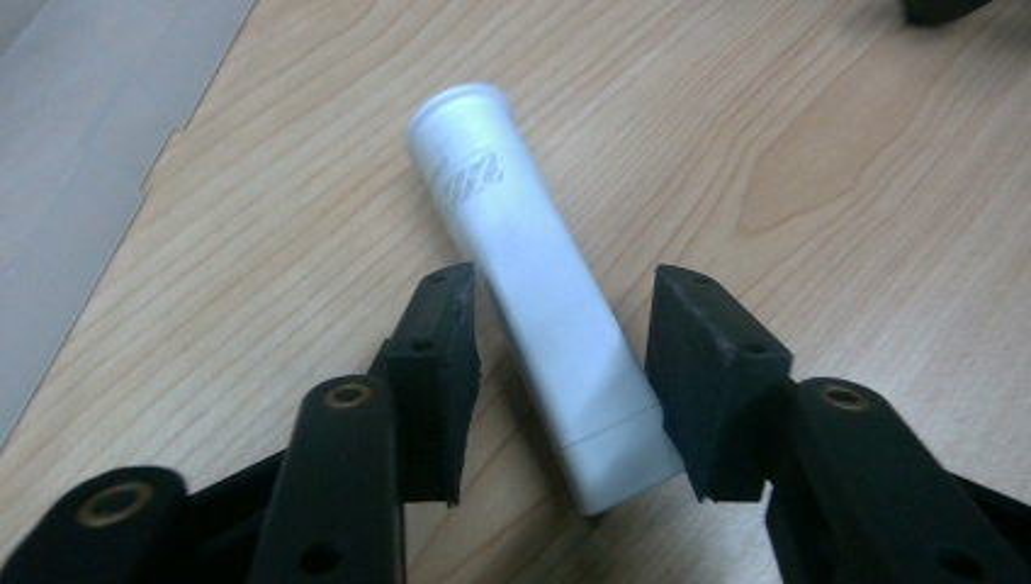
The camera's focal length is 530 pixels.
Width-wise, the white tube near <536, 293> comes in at 16 mm.
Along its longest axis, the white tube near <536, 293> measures 78 mm.
